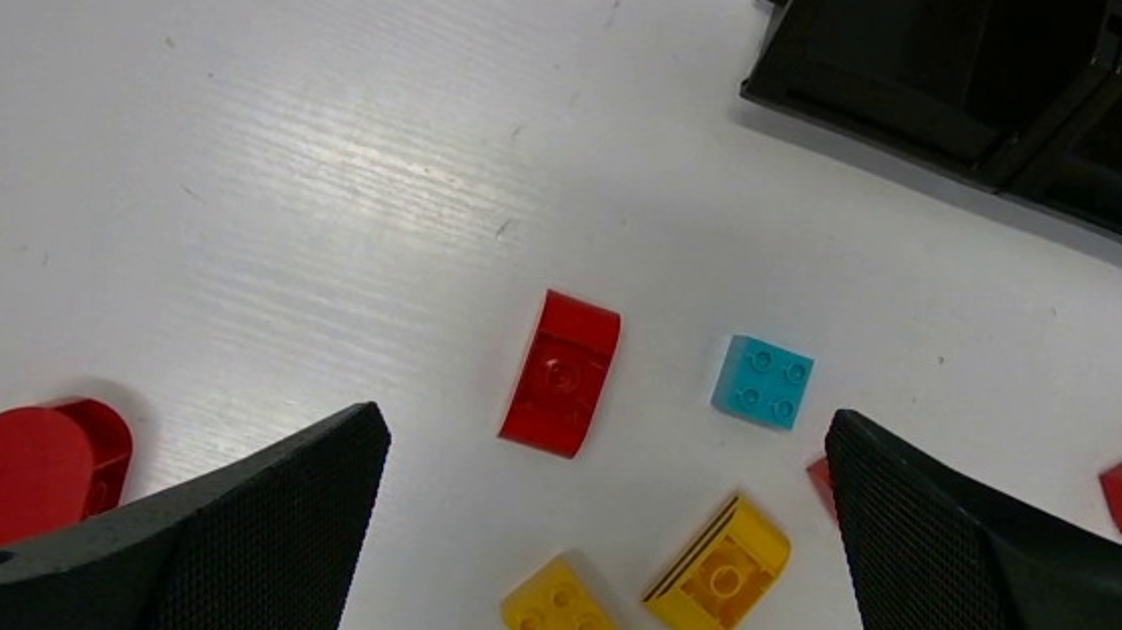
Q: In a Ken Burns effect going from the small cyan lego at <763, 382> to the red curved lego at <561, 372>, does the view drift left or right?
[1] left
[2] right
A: [1] left
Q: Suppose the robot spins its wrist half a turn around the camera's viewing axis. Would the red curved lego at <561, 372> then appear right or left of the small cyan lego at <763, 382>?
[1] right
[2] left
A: [1] right
